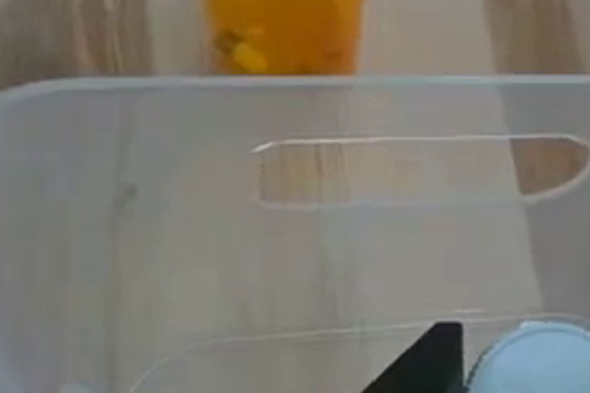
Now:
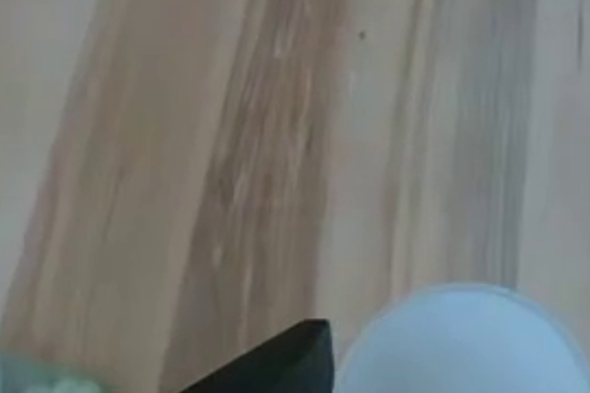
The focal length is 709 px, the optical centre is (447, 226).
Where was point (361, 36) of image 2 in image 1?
out of view
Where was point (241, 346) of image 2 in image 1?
[77, 3]
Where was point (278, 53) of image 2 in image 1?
out of view
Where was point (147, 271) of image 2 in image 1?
out of view
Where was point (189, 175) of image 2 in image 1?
out of view
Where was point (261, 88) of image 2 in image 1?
out of view
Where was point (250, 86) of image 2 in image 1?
out of view
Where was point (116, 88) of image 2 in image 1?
out of view
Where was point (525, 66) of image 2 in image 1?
out of view
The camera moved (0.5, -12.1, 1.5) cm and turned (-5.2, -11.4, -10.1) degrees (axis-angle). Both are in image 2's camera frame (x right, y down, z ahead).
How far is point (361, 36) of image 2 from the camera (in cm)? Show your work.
In image 1: out of view, so can't triangulate
Depth by eye ≈ 21.1 cm
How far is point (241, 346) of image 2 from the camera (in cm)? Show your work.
In image 1: (77, 3)
Lens distortion: small
With the camera's turn undone = (77, 3) rotated by (5.2, 11.4, 10.1) degrees = (279, -98)
Parallax in y = -98 − 346 = -444 px
Pixels from centre = -98 − 226 = -324 px
Depth = (focal length × move down − pixels from centre × move ahead) ÷ parallax = (709 × (-12.1) − (-324) × 1.5) ÷ (-444) = (-8578.9 − (-486)) ÷ (-444) = -8092.9 ÷ (-444) = 18.2 cm
